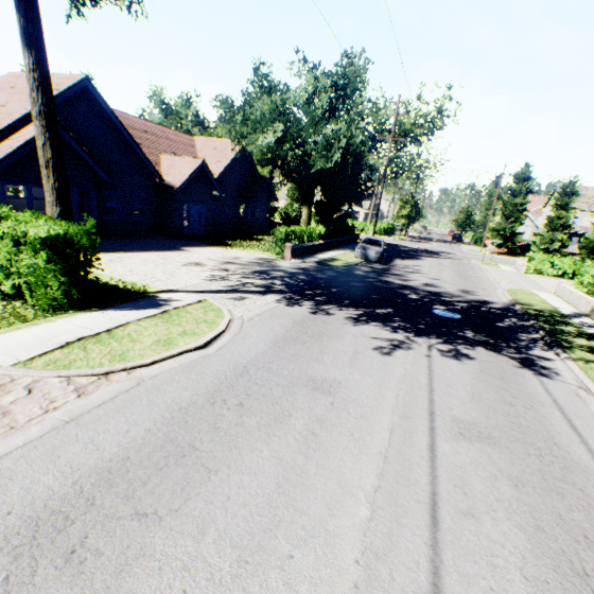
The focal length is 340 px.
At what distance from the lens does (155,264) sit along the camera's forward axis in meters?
15.2

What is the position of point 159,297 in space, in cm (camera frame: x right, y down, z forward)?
(-419, 4, 1061)

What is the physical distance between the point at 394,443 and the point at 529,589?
7.39 feet

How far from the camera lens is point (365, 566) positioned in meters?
3.32

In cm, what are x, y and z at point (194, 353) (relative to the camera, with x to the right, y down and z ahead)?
(-222, 125, 745)

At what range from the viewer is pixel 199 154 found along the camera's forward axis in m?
30.7

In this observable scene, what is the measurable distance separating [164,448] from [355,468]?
265 centimetres

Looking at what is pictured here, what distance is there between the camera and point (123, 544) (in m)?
3.31

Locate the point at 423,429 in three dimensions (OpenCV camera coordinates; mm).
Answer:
(2206, 2300, 5703)

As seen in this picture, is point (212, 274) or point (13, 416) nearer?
point (13, 416)

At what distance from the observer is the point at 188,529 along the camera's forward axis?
3.52 meters

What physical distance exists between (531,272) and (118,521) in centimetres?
3634

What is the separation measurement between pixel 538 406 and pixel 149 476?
7.50 m

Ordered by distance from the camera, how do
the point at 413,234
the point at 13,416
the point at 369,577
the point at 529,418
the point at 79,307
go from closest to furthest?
the point at 369,577
the point at 13,416
the point at 529,418
the point at 79,307
the point at 413,234

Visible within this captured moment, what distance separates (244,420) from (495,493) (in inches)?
148

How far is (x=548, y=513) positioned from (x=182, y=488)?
4.70 meters

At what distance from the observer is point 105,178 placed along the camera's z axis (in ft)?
58.9

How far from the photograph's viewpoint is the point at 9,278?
9.14 m

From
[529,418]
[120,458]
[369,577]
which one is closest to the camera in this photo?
[369,577]

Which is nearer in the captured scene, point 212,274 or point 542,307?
point 212,274

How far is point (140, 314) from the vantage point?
9051mm

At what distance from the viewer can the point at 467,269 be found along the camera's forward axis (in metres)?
27.3
